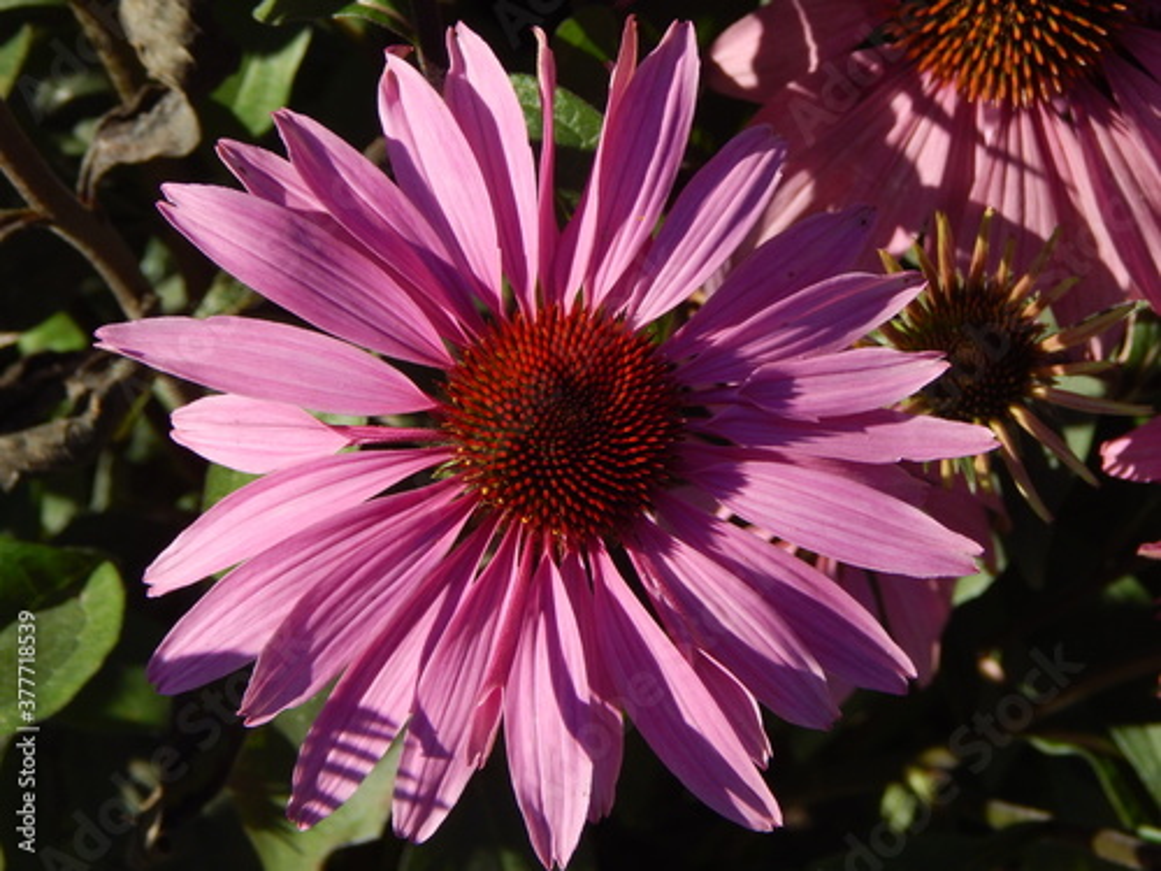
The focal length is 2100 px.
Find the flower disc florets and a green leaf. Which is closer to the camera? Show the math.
Flower disc florets: pixel (563, 421), depth ≈ 27.4 cm
Green leaf: pixel (263, 82), depth ≈ 30.8 cm
Depths: 27.4 < 30.8
Closer to the camera: flower disc florets
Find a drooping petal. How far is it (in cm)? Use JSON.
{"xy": [268, 363], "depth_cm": 25.0}
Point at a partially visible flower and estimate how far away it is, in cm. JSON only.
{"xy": [999, 351], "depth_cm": 26.5}
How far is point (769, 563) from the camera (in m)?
0.26
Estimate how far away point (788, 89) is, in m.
0.28
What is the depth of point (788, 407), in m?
0.26
